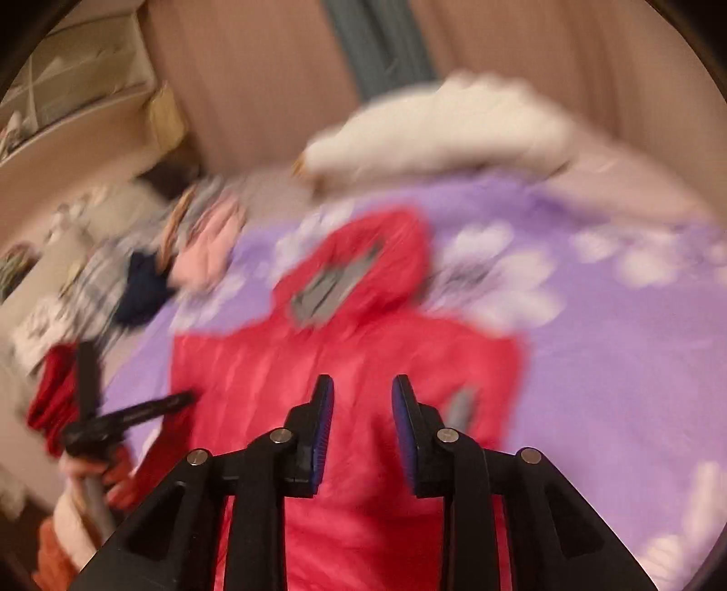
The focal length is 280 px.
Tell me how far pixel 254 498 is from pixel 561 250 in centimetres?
43.2

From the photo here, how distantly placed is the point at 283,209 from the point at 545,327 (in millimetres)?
682

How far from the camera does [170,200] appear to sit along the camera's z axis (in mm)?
1068

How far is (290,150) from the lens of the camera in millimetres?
1201

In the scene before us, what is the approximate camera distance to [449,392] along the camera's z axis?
203mm

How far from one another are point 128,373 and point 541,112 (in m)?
1.003

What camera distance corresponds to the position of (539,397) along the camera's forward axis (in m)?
0.198

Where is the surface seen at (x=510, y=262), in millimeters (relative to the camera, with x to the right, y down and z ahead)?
(203, -68, 343)

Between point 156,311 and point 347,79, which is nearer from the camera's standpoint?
point 156,311

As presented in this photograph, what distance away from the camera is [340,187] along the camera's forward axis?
0.583m

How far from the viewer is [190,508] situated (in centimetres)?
4.6

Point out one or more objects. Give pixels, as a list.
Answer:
- pinkish curtain (273,68)

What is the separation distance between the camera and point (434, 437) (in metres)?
0.076

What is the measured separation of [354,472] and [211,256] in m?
0.633

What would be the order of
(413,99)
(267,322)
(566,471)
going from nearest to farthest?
1. (566,471)
2. (267,322)
3. (413,99)

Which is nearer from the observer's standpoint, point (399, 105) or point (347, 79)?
point (399, 105)

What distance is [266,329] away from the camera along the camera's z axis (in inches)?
13.66

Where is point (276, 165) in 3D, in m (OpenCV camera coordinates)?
(-0.440, -0.762, 1.265)
